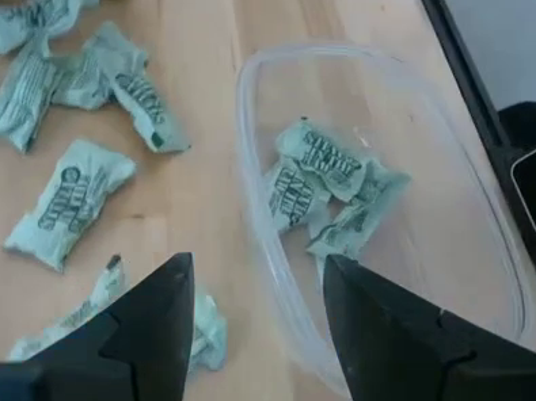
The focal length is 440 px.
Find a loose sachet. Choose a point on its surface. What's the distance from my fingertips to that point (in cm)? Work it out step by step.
Where the fingertips would meet: at (261, 273), depth ≈ 11.0 cm
Loose sachet: at (206, 331), depth ≈ 16.8 cm
Forward = object depth - fingertip depth = 16.8 - 11.0 = 5.8 cm
Right of the fingertips ≈ -1.5 cm
Down from the fingertips ≈ 3.2 cm
Total distance = √(forward² + right² + down²) = √(5.8² + (-1.5)² + 3.2²) = 6.8 cm
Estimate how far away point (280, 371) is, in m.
0.174
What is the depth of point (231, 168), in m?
0.212
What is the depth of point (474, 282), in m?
0.211
